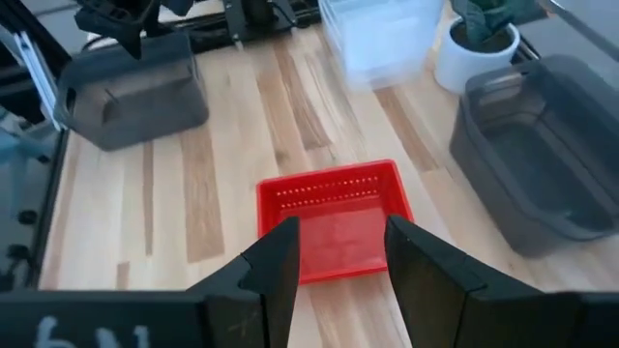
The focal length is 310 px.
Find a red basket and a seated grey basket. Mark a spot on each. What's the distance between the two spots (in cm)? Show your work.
Red basket: at (342, 198), depth ~ 38.8 cm
Seated grey basket: at (132, 101), depth ~ 54.7 cm
Gap across the image ~ 38.9 cm
Depth gap = 54.7 - 38.8 = 15.9 cm
Total distance = sqrt(gap across the image**2 + depth gap**2) = sqrt(38.9**2 + 15.9**2) = 42.0 cm
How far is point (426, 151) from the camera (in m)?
0.435
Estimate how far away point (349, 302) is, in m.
0.345
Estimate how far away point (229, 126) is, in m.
0.497
